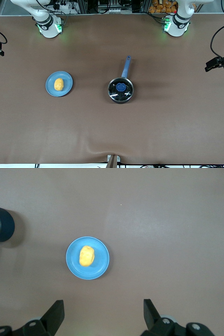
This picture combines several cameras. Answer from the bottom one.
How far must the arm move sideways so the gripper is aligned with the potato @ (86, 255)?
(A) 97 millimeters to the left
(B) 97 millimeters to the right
(A) 97 millimeters to the left

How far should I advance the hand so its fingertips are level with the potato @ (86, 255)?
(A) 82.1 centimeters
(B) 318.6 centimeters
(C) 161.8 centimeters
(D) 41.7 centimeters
(D) 41.7 centimeters

